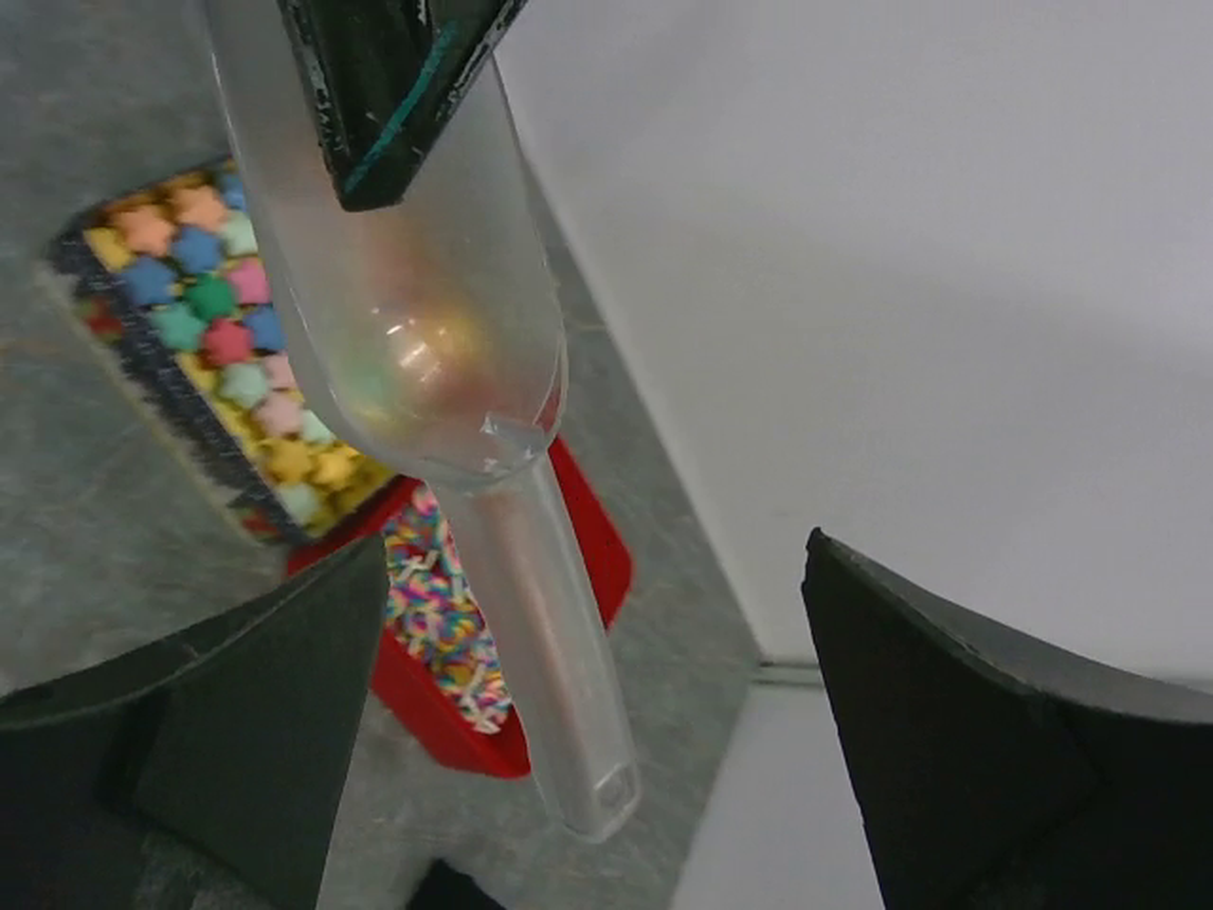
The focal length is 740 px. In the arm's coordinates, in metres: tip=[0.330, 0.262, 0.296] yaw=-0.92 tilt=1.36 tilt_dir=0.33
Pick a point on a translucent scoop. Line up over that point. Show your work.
Translucent scoop: pixel (419, 311)
Going straight down, the gripper lands at: (492, 572)
Gap right in the image ≈ -0.021 m
Gap up in the image ≈ 0.057 m
Image right, in the arm's axes = (cos(yaw), sin(yaw)) = (cos(-0.92), sin(-0.92)) = (0.606, -0.796)
Image up, in the arm's axes = (-sin(yaw), cos(yaw)) = (0.796, 0.606)
Move = gap right · image right + gap up · image up = -0.021 · (0.606, -0.796) + 0.057 · (0.796, 0.606) = (0.033, 0.051) m
New position = tip + move = (0.330, 0.262) + (0.033, 0.051) = (0.363, 0.313) m
Length of the move = √(0.033² + 0.051²) = 0.061 m
Lined up before the move (within 0.02 m)? 0.061 ≥ 0.02, so no
